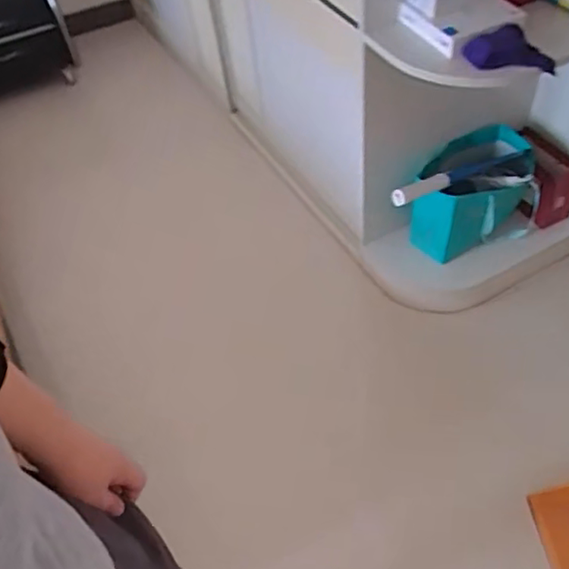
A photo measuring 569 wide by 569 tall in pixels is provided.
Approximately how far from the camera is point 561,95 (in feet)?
4.788

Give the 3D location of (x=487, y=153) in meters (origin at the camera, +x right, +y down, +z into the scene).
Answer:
(0.589, -0.375, 1.731)

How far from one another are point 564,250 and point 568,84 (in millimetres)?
543

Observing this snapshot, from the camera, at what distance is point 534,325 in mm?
1777

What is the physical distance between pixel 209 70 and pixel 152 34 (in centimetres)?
41.2

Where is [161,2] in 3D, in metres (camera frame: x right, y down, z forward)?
(-0.465, -1.079, 2.504)

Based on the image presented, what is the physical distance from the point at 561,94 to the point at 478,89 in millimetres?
368

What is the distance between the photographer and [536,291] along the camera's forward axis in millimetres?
1759

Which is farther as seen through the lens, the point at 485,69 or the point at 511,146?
the point at 511,146

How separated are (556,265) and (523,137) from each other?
1.315 feet

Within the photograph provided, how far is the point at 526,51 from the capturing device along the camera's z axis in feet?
3.818

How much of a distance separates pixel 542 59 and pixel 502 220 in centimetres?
65.4

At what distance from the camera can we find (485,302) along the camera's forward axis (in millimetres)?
1734

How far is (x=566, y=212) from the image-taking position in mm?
1727

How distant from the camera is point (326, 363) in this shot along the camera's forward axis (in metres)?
2.365

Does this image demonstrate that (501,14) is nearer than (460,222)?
Yes

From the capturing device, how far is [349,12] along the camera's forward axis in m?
1.383

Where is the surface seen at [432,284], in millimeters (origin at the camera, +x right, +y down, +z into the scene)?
(435, 3, 1739)

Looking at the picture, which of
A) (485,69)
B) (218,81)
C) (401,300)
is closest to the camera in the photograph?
(485,69)

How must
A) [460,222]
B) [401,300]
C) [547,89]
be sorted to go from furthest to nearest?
[401,300], [460,222], [547,89]

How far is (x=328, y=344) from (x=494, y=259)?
2.885 ft

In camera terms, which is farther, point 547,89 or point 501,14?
point 547,89

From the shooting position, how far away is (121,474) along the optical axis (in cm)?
57.5
